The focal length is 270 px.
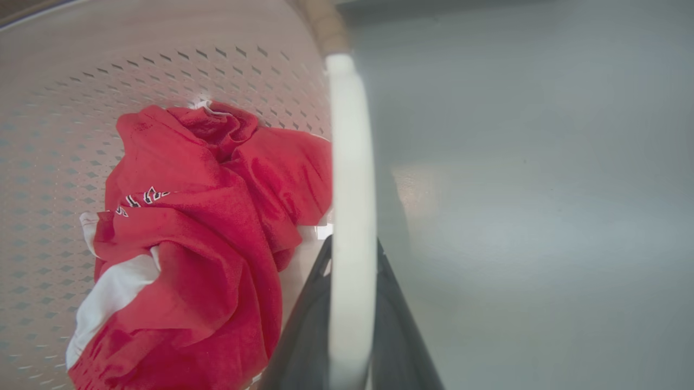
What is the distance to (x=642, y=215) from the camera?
0.159 metres

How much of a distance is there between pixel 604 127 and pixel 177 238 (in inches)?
10.31

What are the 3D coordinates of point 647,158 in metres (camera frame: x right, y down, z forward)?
(0.187, -0.035, 0.157)

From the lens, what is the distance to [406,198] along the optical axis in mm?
200

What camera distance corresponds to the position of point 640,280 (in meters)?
0.163

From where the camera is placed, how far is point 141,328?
123mm

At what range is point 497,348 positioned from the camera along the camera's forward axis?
0.188m

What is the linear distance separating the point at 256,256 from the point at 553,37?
0.770 feet

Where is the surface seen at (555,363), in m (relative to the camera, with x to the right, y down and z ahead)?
(0.145, 0.103, 0.179)

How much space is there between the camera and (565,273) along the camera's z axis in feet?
0.568

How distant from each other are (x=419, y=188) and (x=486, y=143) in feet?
0.174

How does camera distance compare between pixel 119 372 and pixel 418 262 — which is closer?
pixel 119 372

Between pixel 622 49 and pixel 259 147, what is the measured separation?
23.8cm

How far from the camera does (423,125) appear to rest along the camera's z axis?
0.629 ft

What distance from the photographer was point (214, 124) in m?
0.174

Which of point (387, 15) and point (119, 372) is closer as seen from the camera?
point (119, 372)

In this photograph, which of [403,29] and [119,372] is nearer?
[119,372]

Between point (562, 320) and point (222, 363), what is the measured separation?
0.708 ft

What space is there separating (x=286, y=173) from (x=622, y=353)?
0.835ft

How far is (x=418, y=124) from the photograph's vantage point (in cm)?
19.3

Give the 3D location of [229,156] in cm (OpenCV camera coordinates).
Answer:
(-7.9, -4.0, 18.0)
